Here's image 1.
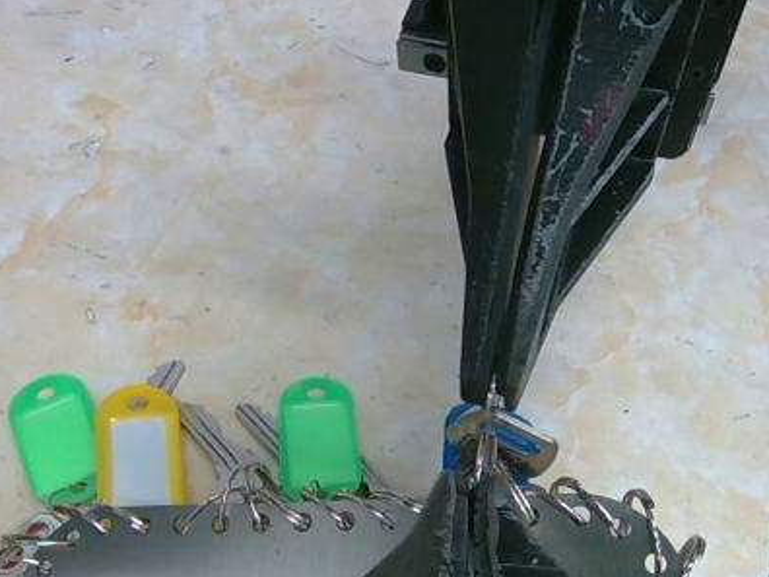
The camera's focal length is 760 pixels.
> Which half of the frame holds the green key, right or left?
left
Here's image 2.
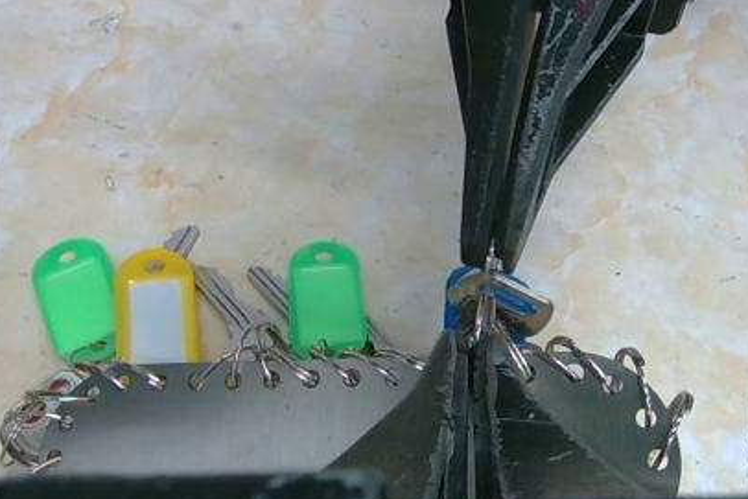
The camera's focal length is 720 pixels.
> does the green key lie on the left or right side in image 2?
left
